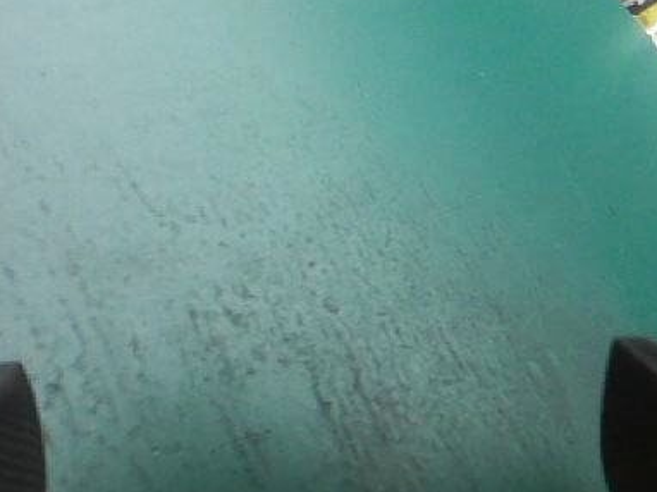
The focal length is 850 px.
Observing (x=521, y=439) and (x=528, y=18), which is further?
(x=528, y=18)

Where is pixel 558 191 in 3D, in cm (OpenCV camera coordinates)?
(16.8, -4.0, 62.8)

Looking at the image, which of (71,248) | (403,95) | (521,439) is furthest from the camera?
(403,95)

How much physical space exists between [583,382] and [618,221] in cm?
18.0

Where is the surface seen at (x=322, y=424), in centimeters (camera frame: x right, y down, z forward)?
(-0.3, 8.1, 39.5)

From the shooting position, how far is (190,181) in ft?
1.41

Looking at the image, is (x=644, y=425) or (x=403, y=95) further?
(x=403, y=95)

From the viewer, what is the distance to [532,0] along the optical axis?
2.613ft

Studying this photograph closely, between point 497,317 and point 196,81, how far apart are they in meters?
0.22

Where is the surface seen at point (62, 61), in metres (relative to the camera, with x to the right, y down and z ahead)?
(-0.136, -0.094, 0.427)

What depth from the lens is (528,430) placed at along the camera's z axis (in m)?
0.47

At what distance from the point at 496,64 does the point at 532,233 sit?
0.17 meters

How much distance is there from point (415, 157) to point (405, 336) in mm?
143

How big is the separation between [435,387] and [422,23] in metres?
0.32

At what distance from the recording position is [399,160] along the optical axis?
540 mm

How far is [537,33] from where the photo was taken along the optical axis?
762 mm

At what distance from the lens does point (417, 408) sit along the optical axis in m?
0.43

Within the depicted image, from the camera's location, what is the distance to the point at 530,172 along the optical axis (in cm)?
62.1

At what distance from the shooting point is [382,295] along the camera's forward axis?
0.47 metres

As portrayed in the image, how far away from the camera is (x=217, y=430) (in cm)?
36.4

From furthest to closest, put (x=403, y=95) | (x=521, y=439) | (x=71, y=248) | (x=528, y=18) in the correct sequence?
(x=528, y=18), (x=403, y=95), (x=521, y=439), (x=71, y=248)

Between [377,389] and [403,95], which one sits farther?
[403,95]

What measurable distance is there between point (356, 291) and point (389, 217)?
0.218 feet
